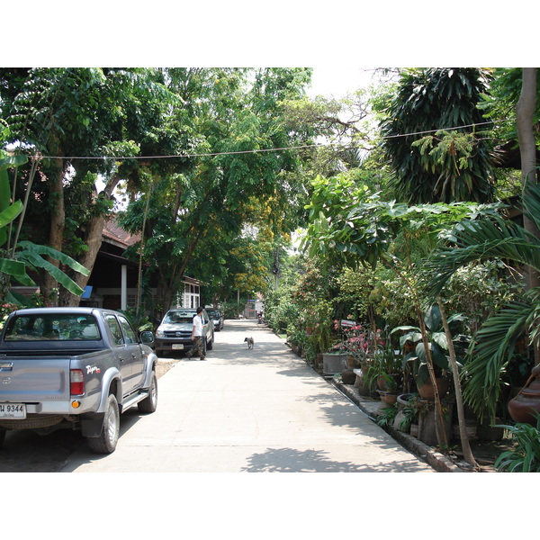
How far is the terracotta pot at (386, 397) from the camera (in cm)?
820.3
